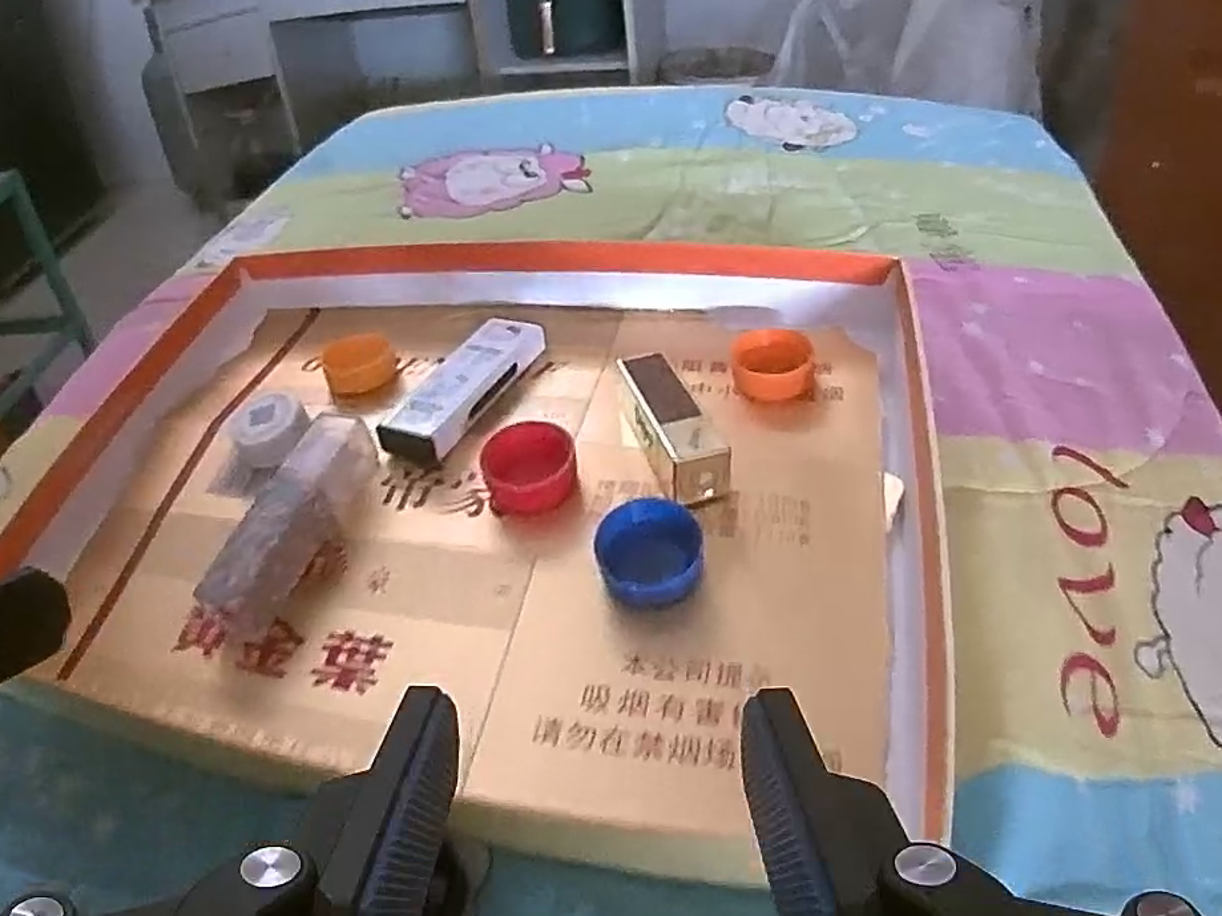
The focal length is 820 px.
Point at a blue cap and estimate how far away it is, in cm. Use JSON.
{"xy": [646, 548], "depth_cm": 23.3}
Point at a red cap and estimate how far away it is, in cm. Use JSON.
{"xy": [528, 464], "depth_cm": 26.4}
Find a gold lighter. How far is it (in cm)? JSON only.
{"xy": [690, 458], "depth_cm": 23.8}
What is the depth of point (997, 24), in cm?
106.3
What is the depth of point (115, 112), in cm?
224.7
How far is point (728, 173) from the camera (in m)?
0.436
